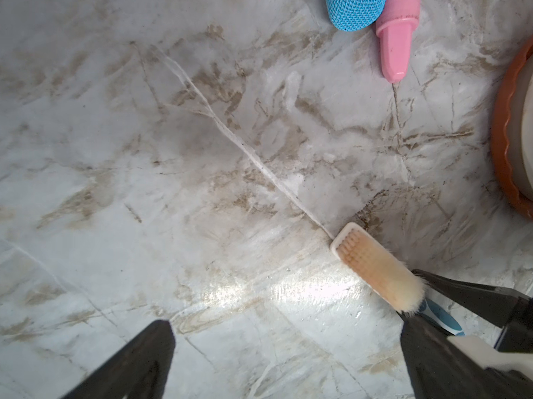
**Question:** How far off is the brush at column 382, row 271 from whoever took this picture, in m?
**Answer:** 0.197 m, roughly.

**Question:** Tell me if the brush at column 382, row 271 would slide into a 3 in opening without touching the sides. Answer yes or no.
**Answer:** yes

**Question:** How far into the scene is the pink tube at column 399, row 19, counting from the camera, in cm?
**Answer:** That's 18.1 cm.

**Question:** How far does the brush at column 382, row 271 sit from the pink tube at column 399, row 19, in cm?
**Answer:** About 18.7 cm.

